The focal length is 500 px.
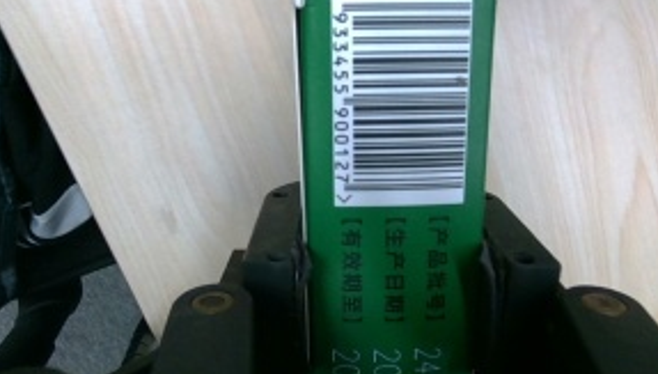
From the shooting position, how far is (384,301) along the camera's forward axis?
85 millimetres

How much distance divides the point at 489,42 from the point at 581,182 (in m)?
0.196

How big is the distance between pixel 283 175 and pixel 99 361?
38.05 inches

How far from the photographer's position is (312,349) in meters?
0.087

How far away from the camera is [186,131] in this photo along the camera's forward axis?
22.7 cm

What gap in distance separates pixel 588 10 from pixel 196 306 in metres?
0.227

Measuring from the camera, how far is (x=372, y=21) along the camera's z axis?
74 millimetres

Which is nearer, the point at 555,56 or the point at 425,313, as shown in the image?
the point at 425,313

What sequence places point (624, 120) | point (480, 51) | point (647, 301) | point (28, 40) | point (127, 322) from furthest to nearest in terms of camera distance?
point (127, 322) > point (647, 301) > point (624, 120) > point (28, 40) > point (480, 51)

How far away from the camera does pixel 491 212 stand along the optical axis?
0.309 ft

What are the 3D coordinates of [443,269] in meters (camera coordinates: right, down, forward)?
(0.019, 0.014, 0.084)

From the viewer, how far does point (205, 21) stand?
0.217 meters

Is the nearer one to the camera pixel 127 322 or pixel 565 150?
pixel 565 150

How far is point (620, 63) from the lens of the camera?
23.0 cm

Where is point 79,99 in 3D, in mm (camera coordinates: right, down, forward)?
(-111, -39, 221)

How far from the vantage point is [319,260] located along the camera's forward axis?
0.274 feet
